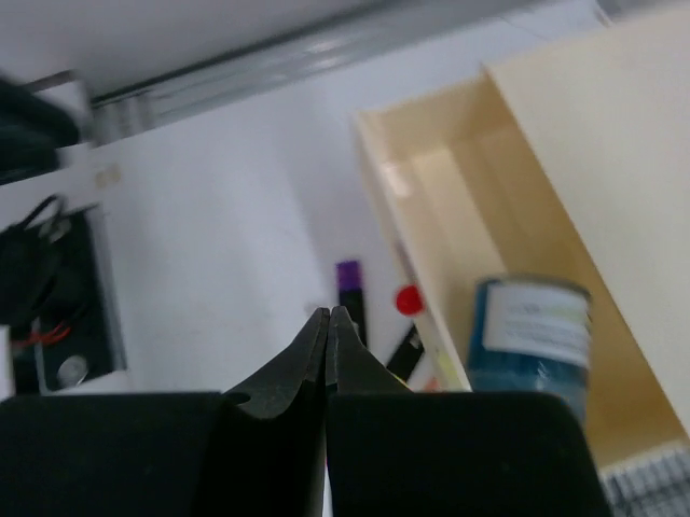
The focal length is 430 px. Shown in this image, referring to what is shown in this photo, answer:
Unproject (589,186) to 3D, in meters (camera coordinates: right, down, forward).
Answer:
(0.128, -0.040, 0.224)

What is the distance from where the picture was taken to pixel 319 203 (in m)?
0.494

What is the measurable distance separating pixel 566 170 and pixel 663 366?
107 millimetres

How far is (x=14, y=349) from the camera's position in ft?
1.533

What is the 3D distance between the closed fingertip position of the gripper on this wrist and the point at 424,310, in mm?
109

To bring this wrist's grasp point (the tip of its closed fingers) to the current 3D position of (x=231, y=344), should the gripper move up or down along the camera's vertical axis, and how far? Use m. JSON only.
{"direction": "down", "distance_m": 0.069}

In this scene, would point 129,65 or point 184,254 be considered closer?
point 184,254

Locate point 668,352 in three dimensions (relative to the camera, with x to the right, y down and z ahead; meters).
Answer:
(0.150, 0.042, 0.196)

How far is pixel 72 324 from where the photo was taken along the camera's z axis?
46.3 cm

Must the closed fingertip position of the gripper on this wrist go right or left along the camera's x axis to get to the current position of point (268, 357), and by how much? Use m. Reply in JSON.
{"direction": "left", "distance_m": 0.077}

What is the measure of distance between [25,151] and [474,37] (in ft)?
1.793

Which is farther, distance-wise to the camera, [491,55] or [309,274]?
[491,55]

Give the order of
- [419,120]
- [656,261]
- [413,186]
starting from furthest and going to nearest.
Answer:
[413,186] → [419,120] → [656,261]

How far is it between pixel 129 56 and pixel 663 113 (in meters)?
0.626

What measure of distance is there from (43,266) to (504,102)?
15.59 inches

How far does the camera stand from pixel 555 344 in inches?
8.67

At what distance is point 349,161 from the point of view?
0.508m

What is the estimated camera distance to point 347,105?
1.744 feet

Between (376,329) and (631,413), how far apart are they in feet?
0.815

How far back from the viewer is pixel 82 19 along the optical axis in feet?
1.694

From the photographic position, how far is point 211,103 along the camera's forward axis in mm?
559

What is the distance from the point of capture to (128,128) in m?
0.559

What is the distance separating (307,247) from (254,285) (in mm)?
72

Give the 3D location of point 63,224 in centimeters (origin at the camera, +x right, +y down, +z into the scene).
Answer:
(-33.9, -4.4, 50.3)

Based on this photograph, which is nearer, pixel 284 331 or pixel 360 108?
pixel 284 331

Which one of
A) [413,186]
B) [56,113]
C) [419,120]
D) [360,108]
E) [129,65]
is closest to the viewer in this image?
[56,113]

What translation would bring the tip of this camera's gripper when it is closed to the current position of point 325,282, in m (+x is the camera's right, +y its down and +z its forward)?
(-0.019, 0.004, 0.316)
